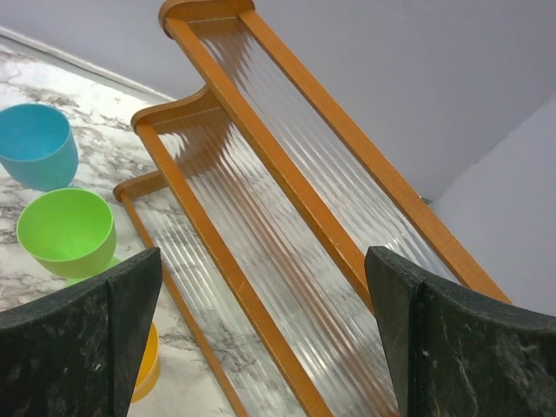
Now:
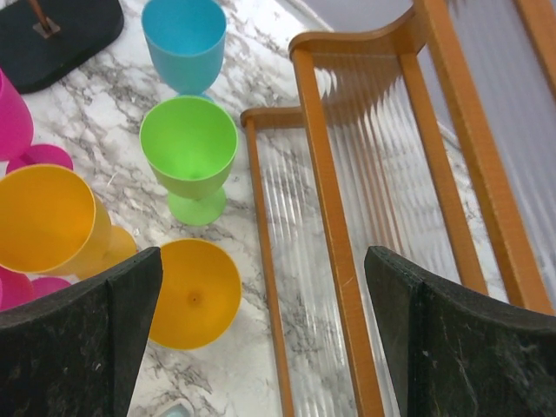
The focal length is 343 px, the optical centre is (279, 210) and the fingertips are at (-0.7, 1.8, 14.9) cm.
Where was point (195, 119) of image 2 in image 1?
[67, 208]
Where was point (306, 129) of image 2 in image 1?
[169, 185]
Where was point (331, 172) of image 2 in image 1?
[201, 213]
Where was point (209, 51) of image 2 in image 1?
[62, 148]
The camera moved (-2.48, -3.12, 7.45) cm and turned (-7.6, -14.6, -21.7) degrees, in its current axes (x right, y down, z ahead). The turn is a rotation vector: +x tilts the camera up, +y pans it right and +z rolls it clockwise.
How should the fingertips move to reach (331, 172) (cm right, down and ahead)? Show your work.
In image 1: (201, 213)
Lens distortion: small
Corrected for the turn = (201, 213) rotated by (7.6, 14.6, 21.7) degrees = (300, 156)
Parallax in x = 300 - 331 = -31 px
Pixels from centre = 300 - 279 = 21 px
Depth = (focal length × move right - pixels from centre × move ahead) / parallax = (343 × (-2.48) - 21 × 7.45) / (-31) = (-850.64 - 156.45) / (-31) = -1007.09 / (-31) = 32.5 cm
Right of the camera = (x - centre x) × depth / focal length = (331 - 279) × 32.5 / 343 = 4.9 cm
Down from the camera = (y - centre y) × depth / focal length = (172 - 210) × 32.5 / 343 = -3.6 cm
Offset = (right, down, depth) - fingertips = (4.9, -3.6, 32.5) - (-0.7, 1.8, 14.9) = (5.6, -5.4, 17.6) cm
Would the fingertips close on that exact spot? no
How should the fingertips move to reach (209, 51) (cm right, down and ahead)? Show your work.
In image 1: (62, 148)
Lens distortion: small
Corrected for the turn = (62, 148) rotated by (7.6, 14.6, 21.7) degrees = (203, 53)
Parallax in x = 203 - 209 = -6 px, too small to triangulate
Estimated depth ≈ 32.9 cm
Right of the camera = (x - centre x) × depth / focal length = (209 - 279) × 32.9 / 343 = -6.7 cm
Down from the camera = (y - centre y) × depth / focal length = (51 - 210) × 32.9 / 343 = -15.3 cm
Offset = (right, down, depth) - fingertips = (-6.7, -15.3, 32.9) - (-0.7, 1.8, 14.9) = (-6.0, -17.1, 18.0) cm
Would the fingertips close on that exact spot? no
